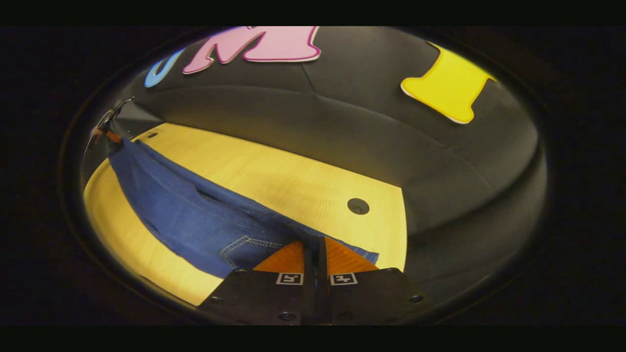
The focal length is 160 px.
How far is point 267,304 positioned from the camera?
0.168ft

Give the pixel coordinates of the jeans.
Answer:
(186, 215)

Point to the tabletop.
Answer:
(293, 181)
